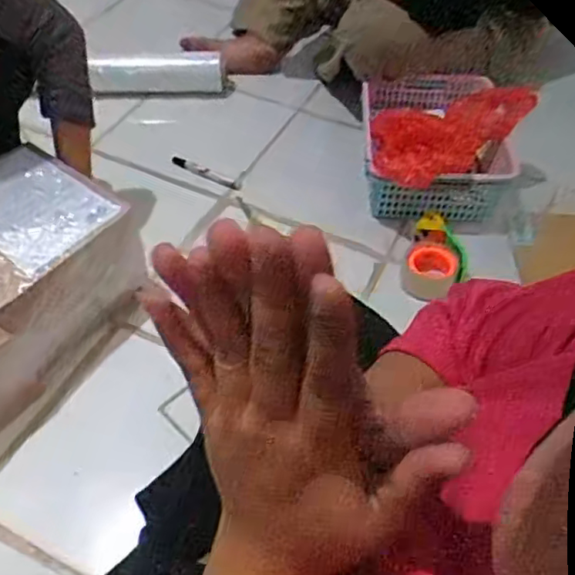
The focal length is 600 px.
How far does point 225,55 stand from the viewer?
1298 mm

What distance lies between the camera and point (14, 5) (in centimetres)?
75.8

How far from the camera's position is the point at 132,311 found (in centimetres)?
88.6

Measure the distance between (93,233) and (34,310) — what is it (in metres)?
0.123

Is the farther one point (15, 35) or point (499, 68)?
point (499, 68)

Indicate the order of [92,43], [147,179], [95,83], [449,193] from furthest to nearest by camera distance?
[92,43], [95,83], [147,179], [449,193]

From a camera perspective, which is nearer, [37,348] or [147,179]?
[37,348]

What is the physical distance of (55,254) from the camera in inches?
30.09

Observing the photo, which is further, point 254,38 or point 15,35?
point 254,38

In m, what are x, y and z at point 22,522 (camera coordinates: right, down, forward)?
(-0.315, 0.280, 0.707)

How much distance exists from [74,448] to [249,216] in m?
0.488

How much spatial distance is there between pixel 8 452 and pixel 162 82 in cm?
80.0

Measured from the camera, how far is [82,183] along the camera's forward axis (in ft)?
2.747

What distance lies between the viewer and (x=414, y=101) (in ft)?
3.697

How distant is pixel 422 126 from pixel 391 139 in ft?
0.277

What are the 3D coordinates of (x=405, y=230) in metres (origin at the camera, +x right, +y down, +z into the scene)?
(0.203, -0.098, 1.030)

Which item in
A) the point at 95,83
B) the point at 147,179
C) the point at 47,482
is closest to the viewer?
the point at 47,482

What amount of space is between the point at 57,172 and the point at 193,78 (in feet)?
1.630

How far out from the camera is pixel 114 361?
0.774 meters

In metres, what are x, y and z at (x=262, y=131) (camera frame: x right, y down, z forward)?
(-0.058, -0.363, 1.385)

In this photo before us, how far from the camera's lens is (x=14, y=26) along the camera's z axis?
77.3cm

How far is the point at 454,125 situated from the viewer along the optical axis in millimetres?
1009

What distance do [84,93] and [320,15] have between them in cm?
62.3
